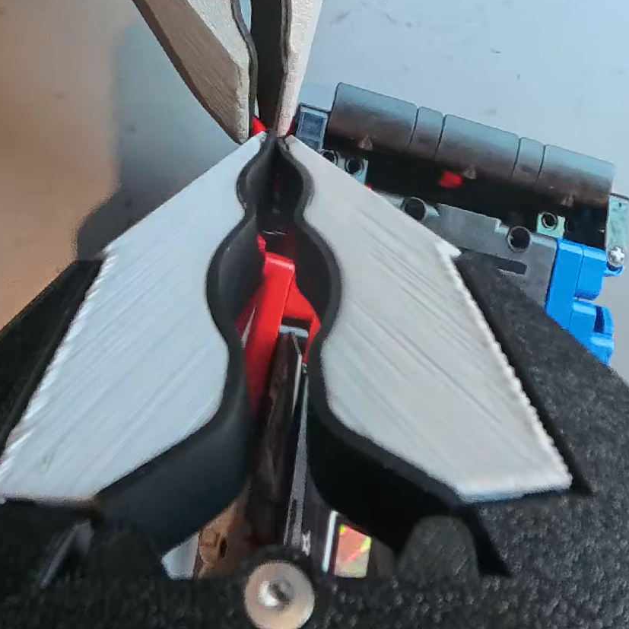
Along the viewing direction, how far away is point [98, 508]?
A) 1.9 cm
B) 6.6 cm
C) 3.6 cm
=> B
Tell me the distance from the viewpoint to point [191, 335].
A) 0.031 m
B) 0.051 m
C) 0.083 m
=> C
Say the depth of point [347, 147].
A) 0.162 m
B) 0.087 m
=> A
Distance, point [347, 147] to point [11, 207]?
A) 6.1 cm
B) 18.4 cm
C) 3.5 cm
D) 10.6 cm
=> D
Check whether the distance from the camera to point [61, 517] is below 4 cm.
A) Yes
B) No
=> B
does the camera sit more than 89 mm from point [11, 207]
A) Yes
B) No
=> A
